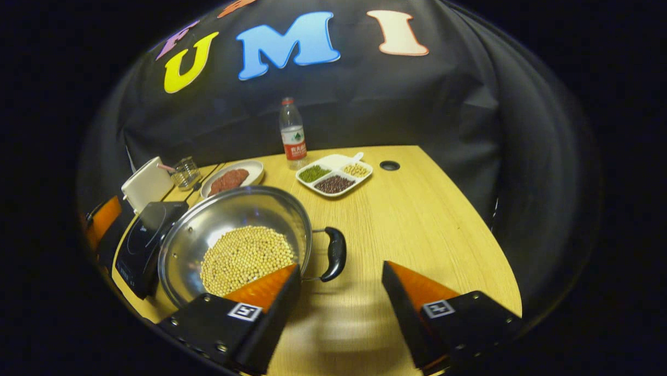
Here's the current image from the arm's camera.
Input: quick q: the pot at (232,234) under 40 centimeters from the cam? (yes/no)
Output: Yes
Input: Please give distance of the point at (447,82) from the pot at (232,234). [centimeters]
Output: ~72.7 centimeters
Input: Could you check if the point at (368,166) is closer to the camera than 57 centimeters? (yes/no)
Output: Yes
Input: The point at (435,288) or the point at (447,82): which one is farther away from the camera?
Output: The point at (447,82)
